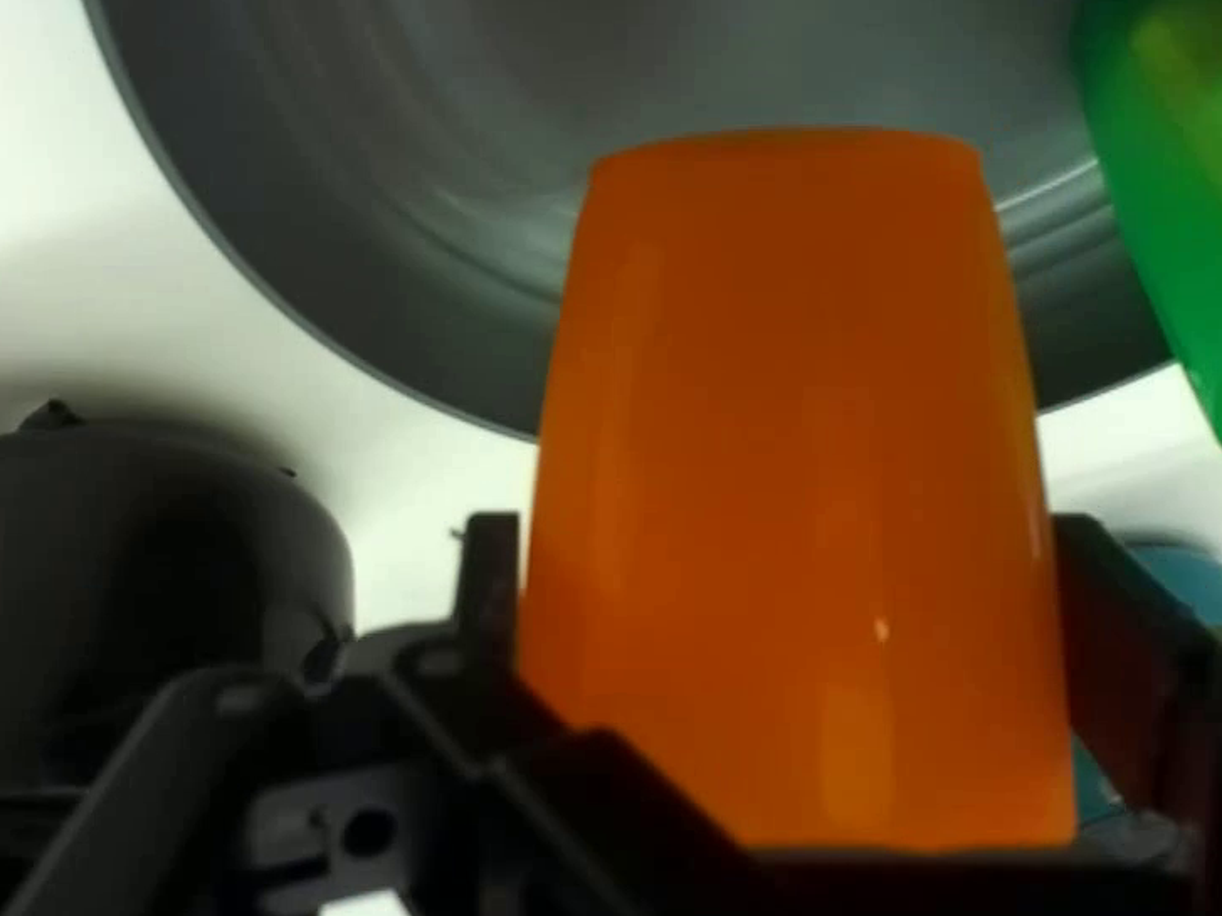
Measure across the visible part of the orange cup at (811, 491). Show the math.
True size ≈ 6.0 cm
Edge pixels: (534, 501), (1042, 483)
Size in the image = √((1042 − 534)² + (501 − 483)²) = 508 px
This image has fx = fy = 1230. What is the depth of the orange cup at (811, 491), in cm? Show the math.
Distance = focal length × true size / size in the image = 1230 × 6.0 / 508 = 14.5 cm
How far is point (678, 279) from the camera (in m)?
0.15
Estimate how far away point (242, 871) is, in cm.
10.1
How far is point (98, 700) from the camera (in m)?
0.22
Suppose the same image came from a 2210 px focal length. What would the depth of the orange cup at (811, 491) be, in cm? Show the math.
Distance = focal length × true size / size in the image = 2210 × 6.0 / 508 = 26.1 cm
